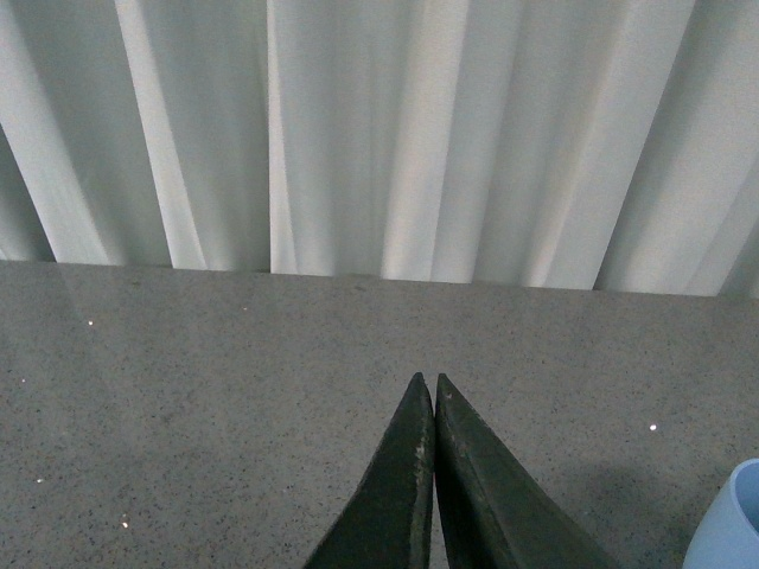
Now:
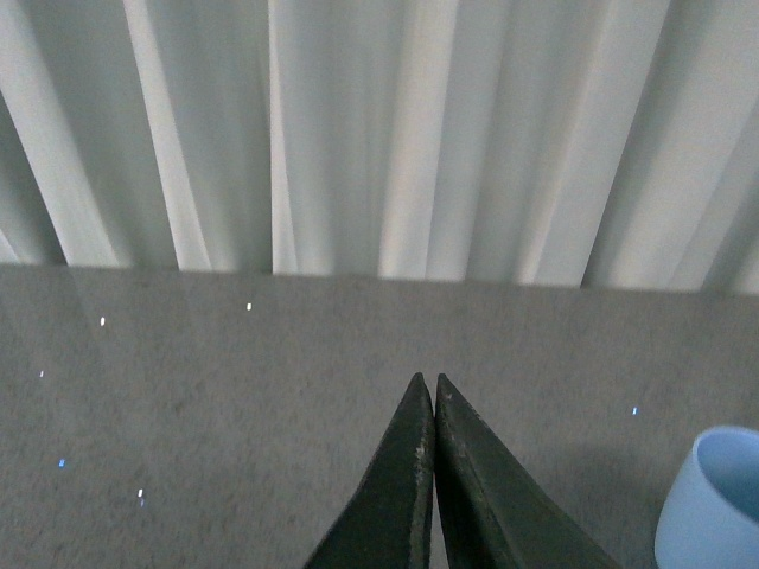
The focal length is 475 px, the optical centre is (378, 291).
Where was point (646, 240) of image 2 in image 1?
[663, 242]
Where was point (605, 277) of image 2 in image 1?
[619, 281]
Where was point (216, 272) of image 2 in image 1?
[211, 271]
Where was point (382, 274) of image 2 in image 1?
[385, 275]
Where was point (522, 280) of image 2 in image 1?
[532, 283]
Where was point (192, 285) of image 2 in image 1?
[186, 285]
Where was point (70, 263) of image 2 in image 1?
[59, 261]
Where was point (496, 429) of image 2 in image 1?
[506, 446]
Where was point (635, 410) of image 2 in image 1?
[653, 427]
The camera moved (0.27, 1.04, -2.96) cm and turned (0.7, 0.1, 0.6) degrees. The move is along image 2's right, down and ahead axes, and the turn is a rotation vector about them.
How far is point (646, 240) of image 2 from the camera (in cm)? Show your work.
In image 1: (663, 242)
Lens distortion: small
Corrected for the turn = (663, 242) rotated by (-0.7, -0.1, -0.6) degrees = (661, 245)
Shift in x = 661 - 646 = 15 px
Pixels from centre = 661 - 378 = 283 px
Depth = (focal length * move right - pixels from centre * move ahead) / shift = (475 * 0.27 - 283 * (-2.96)) / 15 = (128.25 - (-837.68)) / 15 = 965.93 / 15 = 64.4 cm
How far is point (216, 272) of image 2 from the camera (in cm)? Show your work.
In image 1: (211, 271)
Lens distortion: small
Corrected for the turn = (211, 271) rotated by (-0.7, -0.1, -0.6) degrees = (210, 279)
Shift in y = 279 - 272 = 7 px, too small to triangulate
Depth by eye ≈ 67.2 cm
